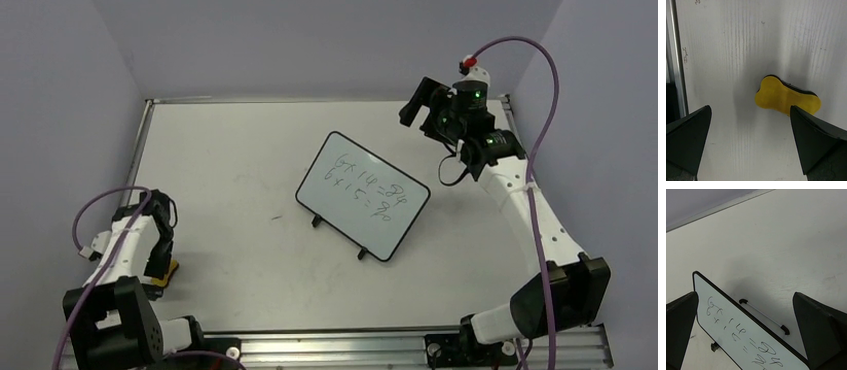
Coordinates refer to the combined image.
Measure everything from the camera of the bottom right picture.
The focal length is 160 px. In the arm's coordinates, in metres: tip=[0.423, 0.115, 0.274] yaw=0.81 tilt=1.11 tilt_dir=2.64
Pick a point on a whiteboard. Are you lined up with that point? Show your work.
Whiteboard: at (734, 334)
Going straight down, the gripper lands at: (794, 298)
Error right in the picture ≈ -0.114 m
Error up in the picture ≈ -0.077 m
Picture right, in the arm's axes = (cos(yaw), sin(yaw)) = (cos(0.81), sin(0.81)) = (0.689, 0.724)
Picture up, in the arm's axes = (-sin(yaw), cos(yaw)) = (-0.724, 0.689)
Move = error right · picture right + error up · picture up = -0.114 · (0.689, 0.724) + (-0.077) · (-0.724, 0.689) = (-0.023, -0.136) m
Goal = tip + move = (0.423, 0.115) + (-0.023, -0.136) = (0.400, -0.021) m
Length of the move = √((-0.023)² + (-0.136)²) = 0.138 m
Lined up (within 0.02 m)? 0.138 ≥ 0.02, so no
